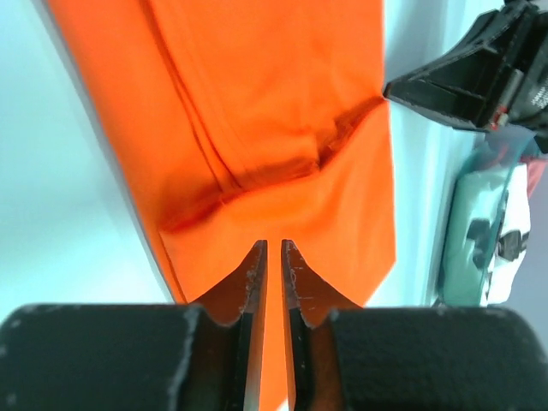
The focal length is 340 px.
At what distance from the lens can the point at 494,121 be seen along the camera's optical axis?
269 millimetres

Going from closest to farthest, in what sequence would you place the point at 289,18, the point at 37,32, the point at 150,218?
the point at 37,32, the point at 150,218, the point at 289,18

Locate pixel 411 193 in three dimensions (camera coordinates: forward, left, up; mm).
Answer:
(413, -168, 10)

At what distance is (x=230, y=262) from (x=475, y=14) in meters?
0.46

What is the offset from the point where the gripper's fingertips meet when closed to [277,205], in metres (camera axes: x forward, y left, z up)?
(0.063, -0.003, 0.016)

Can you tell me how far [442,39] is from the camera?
0.37 m

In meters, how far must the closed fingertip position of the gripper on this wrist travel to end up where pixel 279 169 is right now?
0.07

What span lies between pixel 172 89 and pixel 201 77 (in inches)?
0.59

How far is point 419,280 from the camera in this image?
529 millimetres

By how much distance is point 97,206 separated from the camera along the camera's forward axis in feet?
0.48

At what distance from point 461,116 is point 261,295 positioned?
0.854 feet

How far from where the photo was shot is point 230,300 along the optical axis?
82mm

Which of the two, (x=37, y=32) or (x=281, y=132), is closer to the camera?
(x=37, y=32)

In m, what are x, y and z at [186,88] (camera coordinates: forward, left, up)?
(0.157, 0.042, 0.053)

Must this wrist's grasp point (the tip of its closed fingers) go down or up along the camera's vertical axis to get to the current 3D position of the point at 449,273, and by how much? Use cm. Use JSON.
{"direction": "down", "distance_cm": 11.0}

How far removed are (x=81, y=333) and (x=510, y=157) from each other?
645mm

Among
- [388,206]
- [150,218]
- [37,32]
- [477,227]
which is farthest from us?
[477,227]

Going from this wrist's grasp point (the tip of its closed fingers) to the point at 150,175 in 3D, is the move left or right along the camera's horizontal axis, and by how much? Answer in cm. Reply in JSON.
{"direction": "left", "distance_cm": 5.6}

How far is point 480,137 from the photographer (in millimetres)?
575

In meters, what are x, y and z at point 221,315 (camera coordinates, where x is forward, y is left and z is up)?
(0.070, 0.012, -0.024)

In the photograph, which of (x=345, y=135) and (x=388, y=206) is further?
(x=388, y=206)

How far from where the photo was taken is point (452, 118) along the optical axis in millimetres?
281

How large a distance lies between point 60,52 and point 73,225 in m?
0.07

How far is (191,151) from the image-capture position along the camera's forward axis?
0.548 ft

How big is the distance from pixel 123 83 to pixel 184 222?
0.07 meters

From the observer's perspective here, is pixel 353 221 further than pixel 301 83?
Yes

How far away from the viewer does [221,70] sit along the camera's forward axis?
0.550 feet
